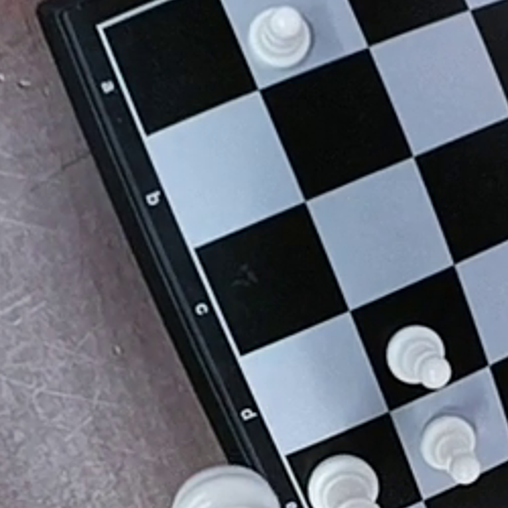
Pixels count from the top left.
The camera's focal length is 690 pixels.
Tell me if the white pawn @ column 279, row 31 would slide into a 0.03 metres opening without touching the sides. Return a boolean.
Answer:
True
